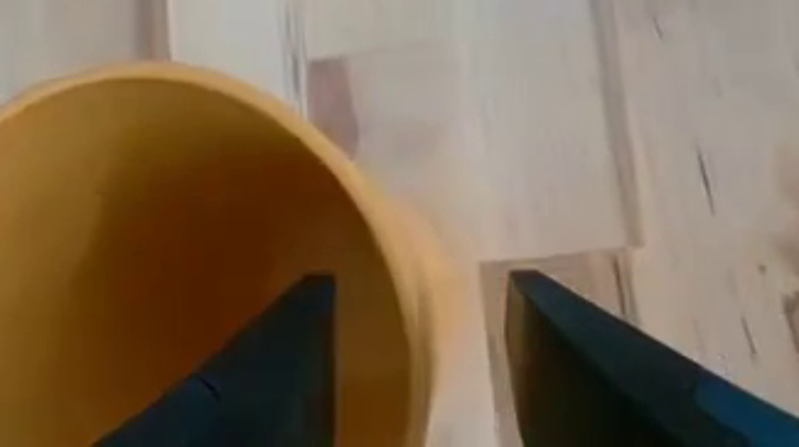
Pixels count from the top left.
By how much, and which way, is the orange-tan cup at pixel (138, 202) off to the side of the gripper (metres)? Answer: left: 0.052
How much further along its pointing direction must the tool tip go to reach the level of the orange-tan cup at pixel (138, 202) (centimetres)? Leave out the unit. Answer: 4.5
